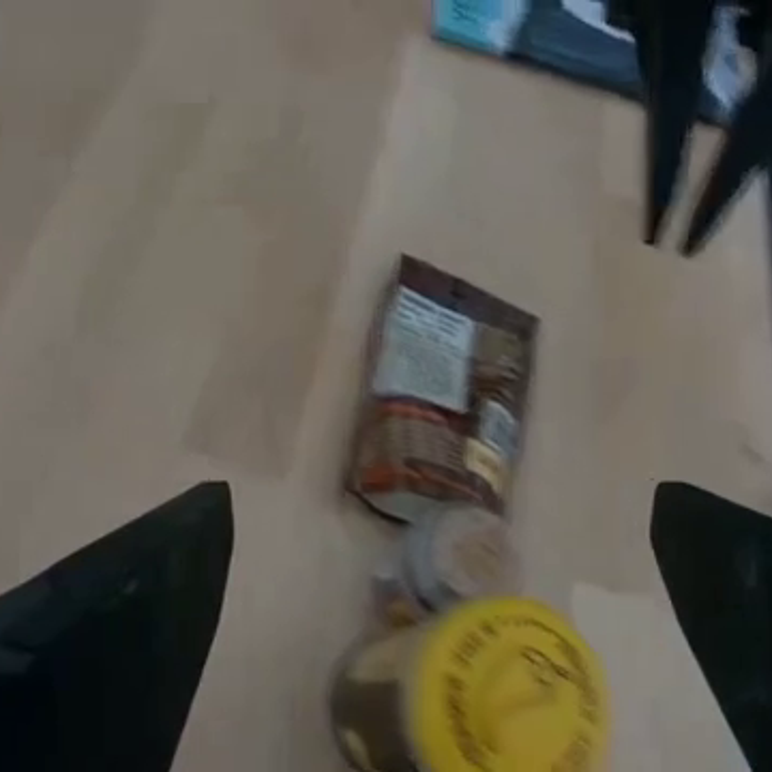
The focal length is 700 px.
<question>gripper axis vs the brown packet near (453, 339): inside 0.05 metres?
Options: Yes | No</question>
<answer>Yes</answer>
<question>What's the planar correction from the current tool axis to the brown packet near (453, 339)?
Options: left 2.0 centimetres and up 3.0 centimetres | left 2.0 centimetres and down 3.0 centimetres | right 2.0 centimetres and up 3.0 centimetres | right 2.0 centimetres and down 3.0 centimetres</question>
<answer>right 2.0 centimetres and down 3.0 centimetres</answer>
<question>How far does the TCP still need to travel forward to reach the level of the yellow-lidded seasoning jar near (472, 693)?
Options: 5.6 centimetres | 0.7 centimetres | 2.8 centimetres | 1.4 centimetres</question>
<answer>2.8 centimetres</answer>
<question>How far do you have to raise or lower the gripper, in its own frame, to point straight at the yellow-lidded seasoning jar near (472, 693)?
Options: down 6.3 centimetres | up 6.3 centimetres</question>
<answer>down 6.3 centimetres</answer>
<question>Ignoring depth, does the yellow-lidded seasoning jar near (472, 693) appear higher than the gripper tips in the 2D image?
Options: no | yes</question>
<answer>no</answer>
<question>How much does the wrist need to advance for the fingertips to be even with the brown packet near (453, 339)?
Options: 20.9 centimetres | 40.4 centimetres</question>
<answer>20.9 centimetres</answer>
